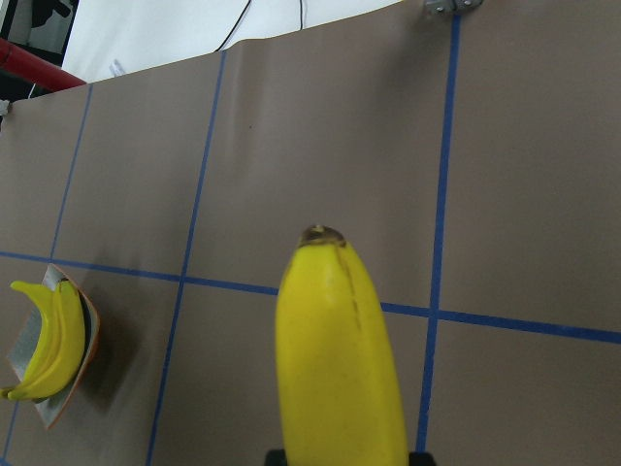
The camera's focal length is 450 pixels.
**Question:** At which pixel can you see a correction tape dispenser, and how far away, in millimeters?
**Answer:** No correction tape dispenser visible

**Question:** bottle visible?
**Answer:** No

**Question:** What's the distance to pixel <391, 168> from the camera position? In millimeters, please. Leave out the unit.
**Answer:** 551

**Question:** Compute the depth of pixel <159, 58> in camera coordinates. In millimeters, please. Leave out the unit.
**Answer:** 1055

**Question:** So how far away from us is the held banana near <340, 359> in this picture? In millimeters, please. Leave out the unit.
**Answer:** 136

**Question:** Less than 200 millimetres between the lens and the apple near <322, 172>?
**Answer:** Not in the image

